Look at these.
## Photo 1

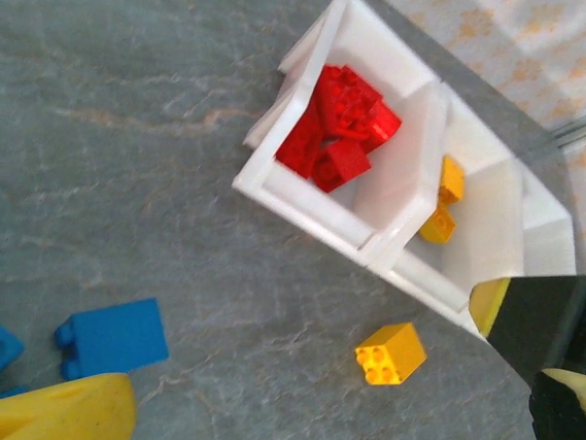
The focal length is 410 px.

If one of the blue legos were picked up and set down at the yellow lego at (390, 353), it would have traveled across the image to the right.
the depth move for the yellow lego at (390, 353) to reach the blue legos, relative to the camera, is closer
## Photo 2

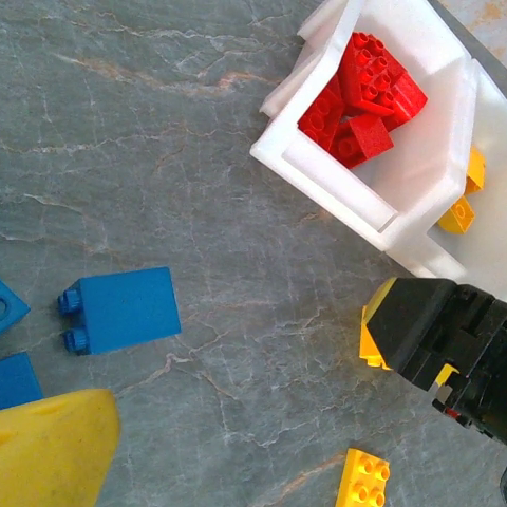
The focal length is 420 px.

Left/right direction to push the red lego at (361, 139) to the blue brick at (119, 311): left.
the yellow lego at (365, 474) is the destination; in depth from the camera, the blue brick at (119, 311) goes farther
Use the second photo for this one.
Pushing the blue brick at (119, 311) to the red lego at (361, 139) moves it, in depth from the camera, farther
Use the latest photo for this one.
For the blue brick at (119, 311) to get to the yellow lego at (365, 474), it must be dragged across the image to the right.
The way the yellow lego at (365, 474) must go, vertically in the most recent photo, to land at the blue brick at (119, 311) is up.
